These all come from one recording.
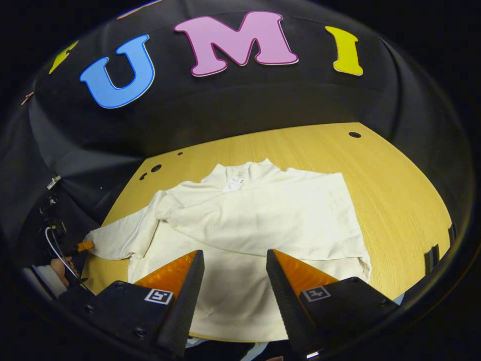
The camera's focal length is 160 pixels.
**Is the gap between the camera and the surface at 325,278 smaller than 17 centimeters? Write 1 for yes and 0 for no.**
1

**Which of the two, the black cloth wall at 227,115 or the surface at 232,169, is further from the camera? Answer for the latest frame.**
black cloth wall at 227,115

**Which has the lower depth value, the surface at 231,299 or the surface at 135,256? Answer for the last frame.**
surface at 231,299

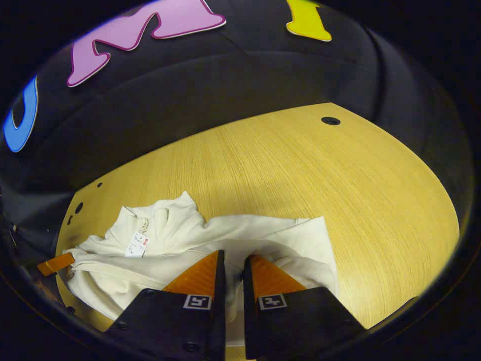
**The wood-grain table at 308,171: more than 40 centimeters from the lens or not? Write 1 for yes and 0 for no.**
0

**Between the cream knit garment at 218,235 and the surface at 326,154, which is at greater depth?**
surface at 326,154

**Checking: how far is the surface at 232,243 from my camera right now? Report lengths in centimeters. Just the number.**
16.5

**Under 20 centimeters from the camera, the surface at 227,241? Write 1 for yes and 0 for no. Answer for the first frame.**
0

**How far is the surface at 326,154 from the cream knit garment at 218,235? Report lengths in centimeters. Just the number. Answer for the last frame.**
25.7

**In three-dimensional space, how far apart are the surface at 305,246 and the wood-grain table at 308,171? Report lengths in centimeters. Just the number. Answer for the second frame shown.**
15.3

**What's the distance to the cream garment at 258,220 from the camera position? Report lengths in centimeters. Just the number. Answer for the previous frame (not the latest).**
31.7

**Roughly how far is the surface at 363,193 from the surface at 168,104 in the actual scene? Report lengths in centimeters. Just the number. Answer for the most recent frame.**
45.3

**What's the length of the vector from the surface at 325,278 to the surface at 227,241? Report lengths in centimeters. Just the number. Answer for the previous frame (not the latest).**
22.7

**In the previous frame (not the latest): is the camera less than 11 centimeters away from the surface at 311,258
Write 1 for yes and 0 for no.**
0

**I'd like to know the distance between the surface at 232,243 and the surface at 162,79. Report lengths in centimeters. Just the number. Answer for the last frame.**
37.9

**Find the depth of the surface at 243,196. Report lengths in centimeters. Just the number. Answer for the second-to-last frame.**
38.1

